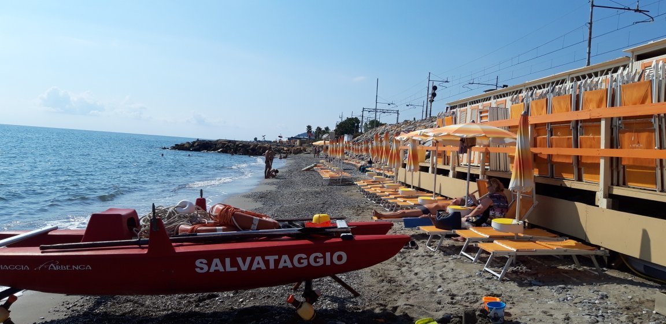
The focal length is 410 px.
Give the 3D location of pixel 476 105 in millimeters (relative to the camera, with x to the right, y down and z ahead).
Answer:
(3570, -1406, 10258)

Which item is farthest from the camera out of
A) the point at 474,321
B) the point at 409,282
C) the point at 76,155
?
the point at 76,155

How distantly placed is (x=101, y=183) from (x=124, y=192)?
4907mm

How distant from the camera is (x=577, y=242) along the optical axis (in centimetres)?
516

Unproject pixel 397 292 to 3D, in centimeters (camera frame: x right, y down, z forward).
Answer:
(77, 155, 488)

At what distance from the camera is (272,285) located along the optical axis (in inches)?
161

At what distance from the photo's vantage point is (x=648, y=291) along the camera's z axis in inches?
168

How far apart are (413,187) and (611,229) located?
827cm

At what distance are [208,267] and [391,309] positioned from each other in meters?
1.95

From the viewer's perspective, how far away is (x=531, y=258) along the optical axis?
221 inches

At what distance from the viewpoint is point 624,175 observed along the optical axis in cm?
513

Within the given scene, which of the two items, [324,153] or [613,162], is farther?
[324,153]

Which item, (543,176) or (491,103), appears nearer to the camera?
(543,176)

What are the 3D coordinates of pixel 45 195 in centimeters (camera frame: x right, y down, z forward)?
(-1209, 142, 1728)

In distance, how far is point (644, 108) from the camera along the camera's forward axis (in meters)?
4.64

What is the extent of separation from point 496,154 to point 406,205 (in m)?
2.21

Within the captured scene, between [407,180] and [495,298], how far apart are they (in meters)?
9.87

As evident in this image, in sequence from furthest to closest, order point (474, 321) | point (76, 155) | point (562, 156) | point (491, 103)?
point (76, 155), point (491, 103), point (562, 156), point (474, 321)

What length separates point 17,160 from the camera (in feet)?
124

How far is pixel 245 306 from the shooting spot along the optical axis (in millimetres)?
4539

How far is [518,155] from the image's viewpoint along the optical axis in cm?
545

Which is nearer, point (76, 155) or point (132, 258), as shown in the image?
point (132, 258)

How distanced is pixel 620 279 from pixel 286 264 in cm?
387
